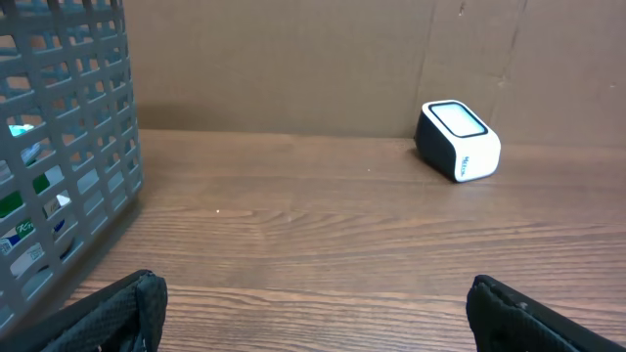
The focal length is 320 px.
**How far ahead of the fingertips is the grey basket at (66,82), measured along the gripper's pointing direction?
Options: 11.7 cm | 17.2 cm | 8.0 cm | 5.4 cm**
17.2 cm

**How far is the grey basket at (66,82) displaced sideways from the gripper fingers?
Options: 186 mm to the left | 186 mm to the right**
186 mm to the left

